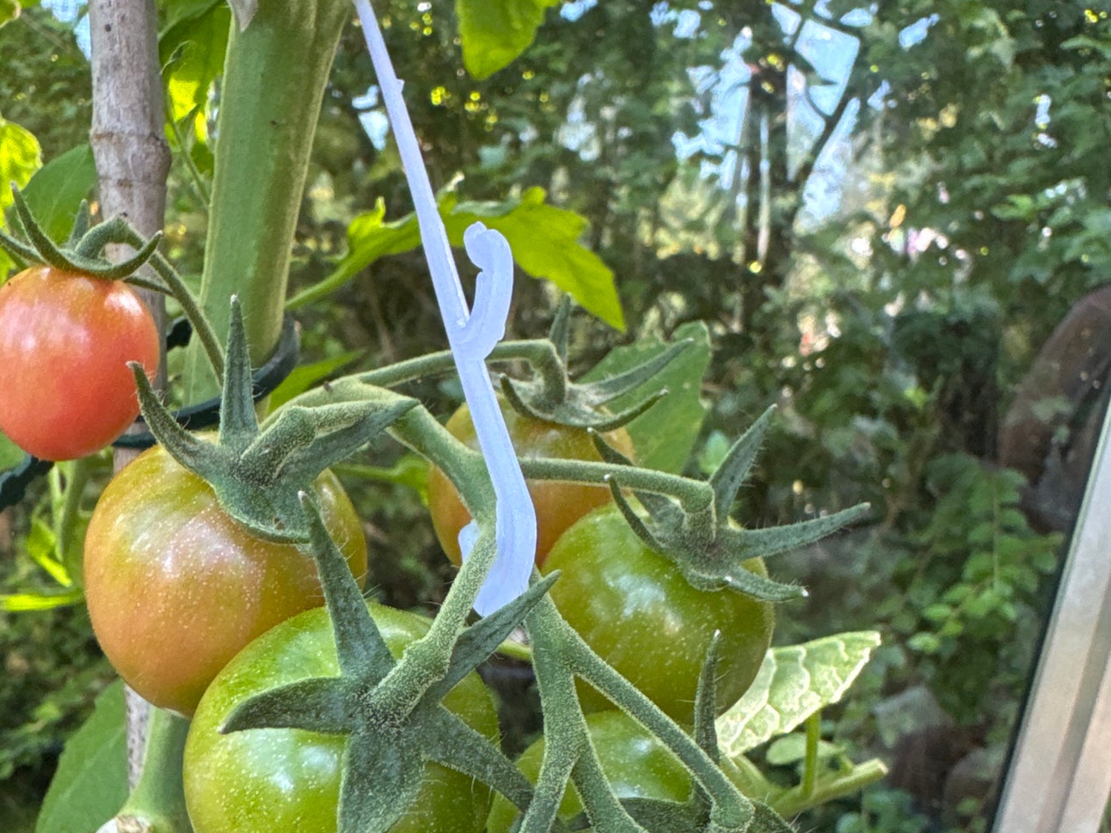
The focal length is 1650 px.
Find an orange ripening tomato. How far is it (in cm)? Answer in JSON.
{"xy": [195, 577], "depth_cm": 21.9}
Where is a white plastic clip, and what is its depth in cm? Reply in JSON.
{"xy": [464, 323], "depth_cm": 21.2}
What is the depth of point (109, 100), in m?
0.268
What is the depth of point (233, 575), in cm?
22.0
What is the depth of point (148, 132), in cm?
27.1
